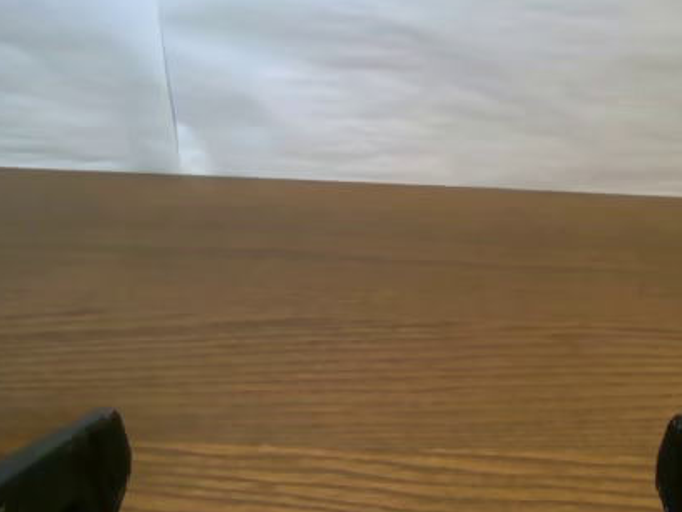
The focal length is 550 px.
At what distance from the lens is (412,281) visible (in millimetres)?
464

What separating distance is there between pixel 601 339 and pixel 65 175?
586 mm

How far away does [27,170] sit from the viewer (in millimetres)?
660

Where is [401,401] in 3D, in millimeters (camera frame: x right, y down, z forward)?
(39, 93, 343)

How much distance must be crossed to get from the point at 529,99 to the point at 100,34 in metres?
0.449

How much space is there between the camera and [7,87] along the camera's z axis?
61.9cm

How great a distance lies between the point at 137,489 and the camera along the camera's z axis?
289mm

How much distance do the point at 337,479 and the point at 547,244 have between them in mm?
334

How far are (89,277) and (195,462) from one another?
0.228m

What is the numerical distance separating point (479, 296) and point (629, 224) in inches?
9.36

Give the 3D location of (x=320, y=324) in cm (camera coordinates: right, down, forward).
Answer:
(-1.4, 5.2, 41.4)

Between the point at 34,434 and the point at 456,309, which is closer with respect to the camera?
the point at 34,434

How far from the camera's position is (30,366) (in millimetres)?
376

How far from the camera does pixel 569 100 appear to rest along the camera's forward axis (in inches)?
22.73

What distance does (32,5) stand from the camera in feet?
1.881

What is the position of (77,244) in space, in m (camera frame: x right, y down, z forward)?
(-0.236, -0.010, 0.514)

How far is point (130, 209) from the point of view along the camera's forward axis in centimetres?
57.9

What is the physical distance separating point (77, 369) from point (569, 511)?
1.031 feet

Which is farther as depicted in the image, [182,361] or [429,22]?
[429,22]

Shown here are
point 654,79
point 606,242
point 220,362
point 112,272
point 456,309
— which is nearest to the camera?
point 220,362

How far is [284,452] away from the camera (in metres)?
0.310

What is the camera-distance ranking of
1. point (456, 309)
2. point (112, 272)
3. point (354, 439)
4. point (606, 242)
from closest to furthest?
point (354, 439) → point (456, 309) → point (112, 272) → point (606, 242)

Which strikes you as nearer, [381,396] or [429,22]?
[381,396]
